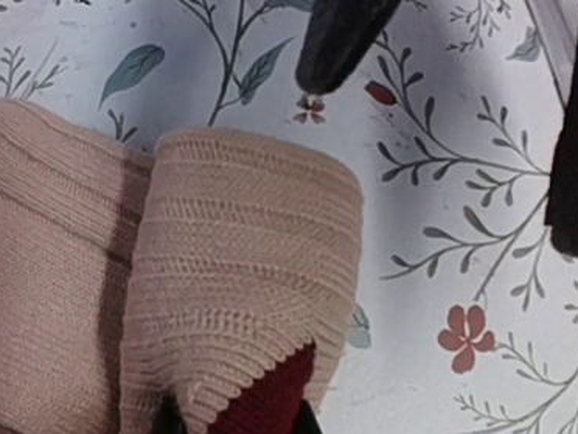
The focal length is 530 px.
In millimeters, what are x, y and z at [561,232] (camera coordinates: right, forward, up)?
(57, 102, -4)

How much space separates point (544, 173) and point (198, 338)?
5.35 inches

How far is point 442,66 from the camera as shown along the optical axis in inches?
6.92

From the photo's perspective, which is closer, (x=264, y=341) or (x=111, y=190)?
(x=264, y=341)

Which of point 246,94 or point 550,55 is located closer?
point 246,94

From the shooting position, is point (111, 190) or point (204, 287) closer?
point (204, 287)

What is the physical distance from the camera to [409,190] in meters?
0.15

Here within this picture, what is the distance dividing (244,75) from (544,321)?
11.9 centimetres

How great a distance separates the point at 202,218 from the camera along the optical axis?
0.320ft

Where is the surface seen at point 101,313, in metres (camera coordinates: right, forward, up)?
(-0.040, 0.110, -0.022)

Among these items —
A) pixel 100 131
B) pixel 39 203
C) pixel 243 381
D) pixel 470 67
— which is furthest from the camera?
pixel 470 67

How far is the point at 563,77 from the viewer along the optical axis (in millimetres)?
189

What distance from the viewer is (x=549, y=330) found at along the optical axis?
5.79 inches

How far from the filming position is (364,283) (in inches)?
5.55

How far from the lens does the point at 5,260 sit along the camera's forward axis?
107 millimetres

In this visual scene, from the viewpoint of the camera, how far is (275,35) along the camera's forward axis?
0.544 feet

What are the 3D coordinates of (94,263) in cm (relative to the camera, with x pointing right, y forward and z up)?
(-4.4, 11.4, -1.1)

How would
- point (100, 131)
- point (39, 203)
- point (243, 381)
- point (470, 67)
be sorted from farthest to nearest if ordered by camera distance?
point (470, 67) → point (100, 131) → point (39, 203) → point (243, 381)

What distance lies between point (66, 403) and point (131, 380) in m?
0.02

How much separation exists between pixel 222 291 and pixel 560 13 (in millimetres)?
203

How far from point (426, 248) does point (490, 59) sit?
3.25 inches

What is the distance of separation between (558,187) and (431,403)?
0.06m

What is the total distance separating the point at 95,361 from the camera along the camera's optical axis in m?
0.10
